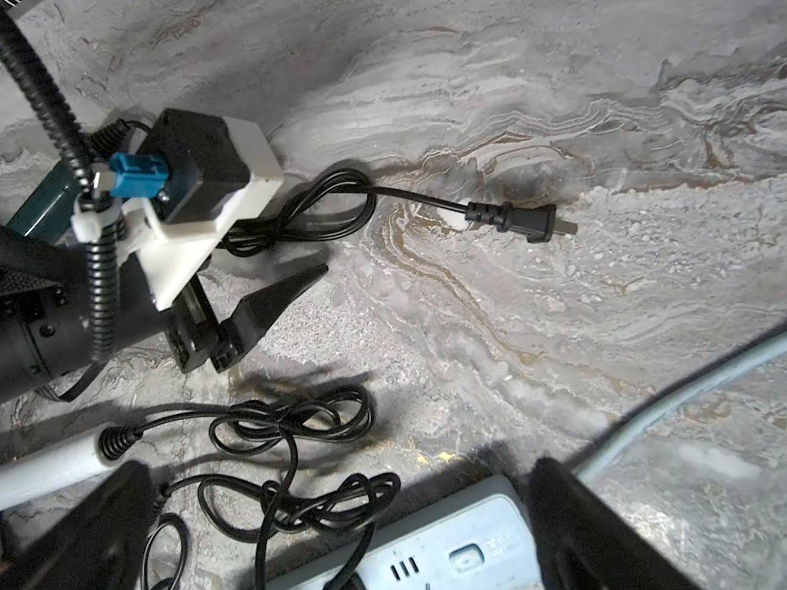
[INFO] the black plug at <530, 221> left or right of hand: right
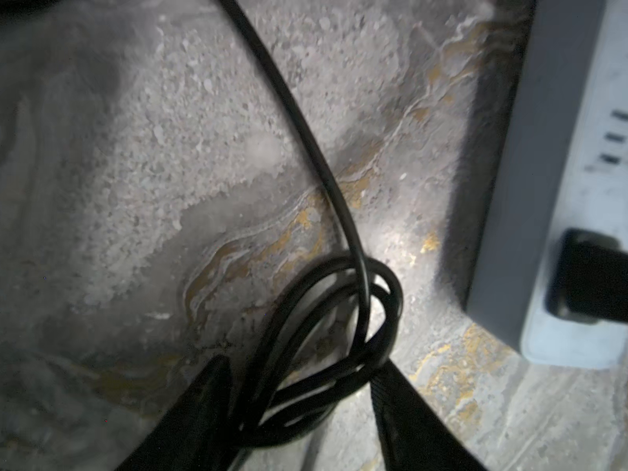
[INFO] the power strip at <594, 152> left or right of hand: right
